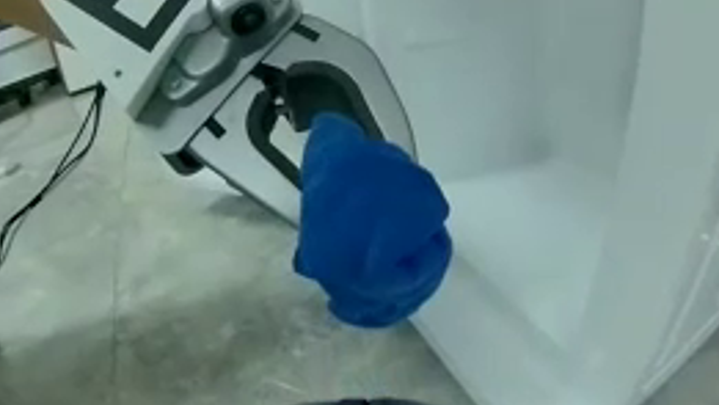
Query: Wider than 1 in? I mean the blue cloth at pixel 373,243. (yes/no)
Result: yes
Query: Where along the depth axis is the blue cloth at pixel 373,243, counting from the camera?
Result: ~6.4 in
